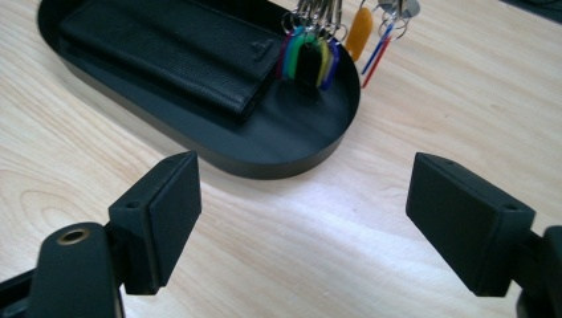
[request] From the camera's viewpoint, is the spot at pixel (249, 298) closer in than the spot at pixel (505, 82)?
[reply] yes
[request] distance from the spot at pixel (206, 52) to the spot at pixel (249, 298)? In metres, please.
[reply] 0.20 m
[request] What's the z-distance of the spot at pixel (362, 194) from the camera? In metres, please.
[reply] 0.22 m
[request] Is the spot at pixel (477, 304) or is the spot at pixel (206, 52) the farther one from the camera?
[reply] the spot at pixel (206, 52)
